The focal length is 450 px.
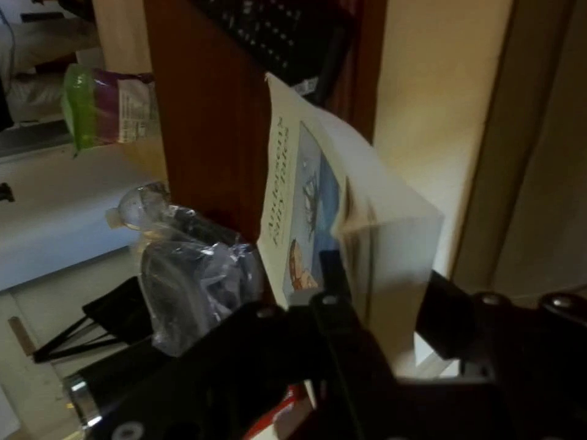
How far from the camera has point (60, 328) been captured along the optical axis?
7.295 ft

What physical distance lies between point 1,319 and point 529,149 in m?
2.51

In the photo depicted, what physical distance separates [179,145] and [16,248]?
7.508 feet

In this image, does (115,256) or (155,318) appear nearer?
(155,318)

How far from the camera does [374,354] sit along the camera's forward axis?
9.6 cm

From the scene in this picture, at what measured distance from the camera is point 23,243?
2329 mm

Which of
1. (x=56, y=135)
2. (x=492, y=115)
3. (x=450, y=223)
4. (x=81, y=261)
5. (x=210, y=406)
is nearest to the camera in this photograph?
(x=210, y=406)

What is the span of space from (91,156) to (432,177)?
2232 millimetres

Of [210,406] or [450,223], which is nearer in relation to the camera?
[210,406]

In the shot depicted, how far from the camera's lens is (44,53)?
2.03m

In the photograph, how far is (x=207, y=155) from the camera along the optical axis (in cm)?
41.2

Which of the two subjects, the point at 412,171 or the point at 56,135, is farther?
the point at 56,135

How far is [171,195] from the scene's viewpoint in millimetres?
497

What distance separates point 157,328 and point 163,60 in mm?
274

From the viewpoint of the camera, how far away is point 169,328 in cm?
46.3

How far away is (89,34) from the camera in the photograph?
2195 millimetres

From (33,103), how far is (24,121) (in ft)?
0.30

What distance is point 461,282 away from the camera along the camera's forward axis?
0.72 metres

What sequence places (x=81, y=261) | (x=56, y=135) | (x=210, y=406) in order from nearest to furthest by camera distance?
(x=210, y=406), (x=56, y=135), (x=81, y=261)

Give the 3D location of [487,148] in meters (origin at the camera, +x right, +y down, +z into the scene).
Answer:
(0.265, -0.098, 0.614)

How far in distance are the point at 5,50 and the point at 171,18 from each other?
6.265 ft

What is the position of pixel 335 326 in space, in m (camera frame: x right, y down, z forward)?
(0.010, 0.026, 0.111)

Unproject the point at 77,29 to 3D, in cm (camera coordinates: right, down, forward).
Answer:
(-103.4, -91.5, 215.3)
